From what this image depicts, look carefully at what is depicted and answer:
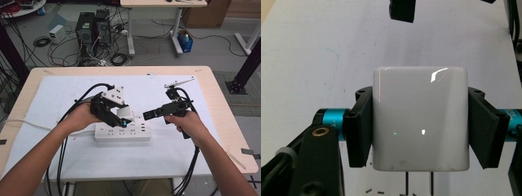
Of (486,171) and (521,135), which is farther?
(486,171)

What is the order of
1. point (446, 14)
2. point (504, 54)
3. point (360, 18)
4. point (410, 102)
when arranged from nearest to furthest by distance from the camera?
point (410, 102) → point (504, 54) → point (446, 14) → point (360, 18)

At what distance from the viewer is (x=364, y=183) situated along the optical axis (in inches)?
8.19

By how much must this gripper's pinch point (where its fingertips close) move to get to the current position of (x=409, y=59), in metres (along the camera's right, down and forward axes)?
(0.014, -0.074, 0.191)

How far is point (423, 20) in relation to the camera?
0.335 metres

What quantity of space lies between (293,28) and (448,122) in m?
0.410

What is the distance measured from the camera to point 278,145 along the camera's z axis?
0.911ft

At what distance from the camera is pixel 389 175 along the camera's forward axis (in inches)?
8.17

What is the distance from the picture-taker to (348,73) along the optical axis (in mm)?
312

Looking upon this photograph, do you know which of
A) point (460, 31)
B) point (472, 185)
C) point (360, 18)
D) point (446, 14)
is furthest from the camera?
point (360, 18)

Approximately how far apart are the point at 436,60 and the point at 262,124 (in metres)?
0.305

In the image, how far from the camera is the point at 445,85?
0.086 metres

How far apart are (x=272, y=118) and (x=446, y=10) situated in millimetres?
366

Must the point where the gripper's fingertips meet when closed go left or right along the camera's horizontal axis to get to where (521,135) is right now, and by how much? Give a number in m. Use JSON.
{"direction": "right", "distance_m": 0.034}

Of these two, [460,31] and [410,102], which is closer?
[410,102]

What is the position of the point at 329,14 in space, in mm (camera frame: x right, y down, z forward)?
(-132, -176, 382)

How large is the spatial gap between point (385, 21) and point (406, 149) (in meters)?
0.315

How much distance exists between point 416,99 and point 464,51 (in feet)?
0.810

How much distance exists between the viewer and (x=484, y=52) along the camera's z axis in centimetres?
28.6

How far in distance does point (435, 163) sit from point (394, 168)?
21 millimetres

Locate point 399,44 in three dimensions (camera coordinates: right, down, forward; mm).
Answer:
(14, -97, 320)

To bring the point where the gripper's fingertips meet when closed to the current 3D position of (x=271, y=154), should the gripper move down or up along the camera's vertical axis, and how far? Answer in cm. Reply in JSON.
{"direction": "down", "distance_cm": 7.7}

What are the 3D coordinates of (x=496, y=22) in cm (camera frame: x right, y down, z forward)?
(19.0, -13.7, 30.7)

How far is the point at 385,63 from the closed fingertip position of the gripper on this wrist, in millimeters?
207

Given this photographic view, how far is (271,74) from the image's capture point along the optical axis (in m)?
0.339

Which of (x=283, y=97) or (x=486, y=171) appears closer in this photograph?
(x=486, y=171)

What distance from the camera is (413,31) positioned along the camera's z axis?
32.8 cm
